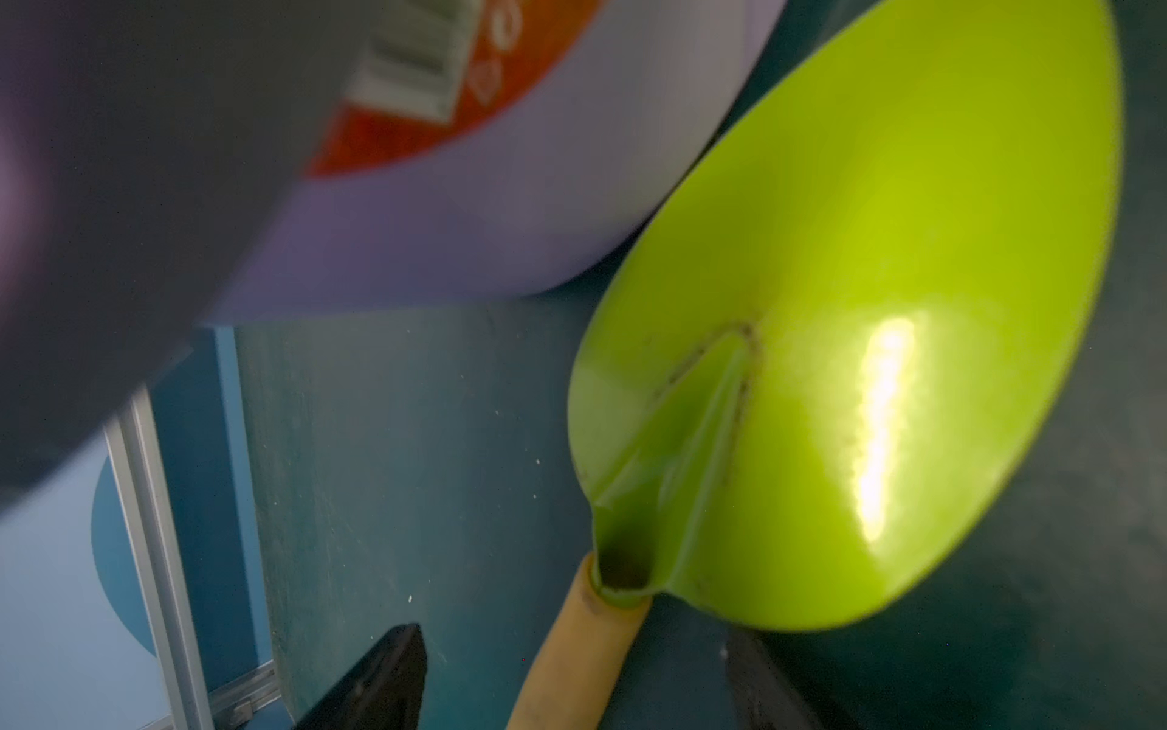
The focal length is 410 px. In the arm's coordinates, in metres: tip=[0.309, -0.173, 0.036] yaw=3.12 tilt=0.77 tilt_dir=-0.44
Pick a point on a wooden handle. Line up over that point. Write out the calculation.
Wooden handle: at (573, 673)
Going straight down, the gripper lands at: (585, 618)
Error right in the image: about -0.003 m
Error up in the image: about -0.014 m
Image right, in the arm's axes = (cos(yaw), sin(yaw)) = (cos(3.12), sin(3.12)) = (-1.000, 0.022)
Image up, in the arm's axes = (-sin(yaw), cos(yaw)) = (-0.022, -1.000)
Move = error right * image right + error up * image up = -0.003 * (-1.000, 0.022) + (-0.014) * (-0.022, -1.000) = (0.003, 0.014) m
New position = tip + move = (0.309, -0.173) + (0.003, 0.014) = (0.312, -0.159) m
Length of the move = sqrt(0.003^2 + 0.014^2) = 0.014 m
Lined up to begin with (within 0.02 m)? 0.014 < 0.02, so yes
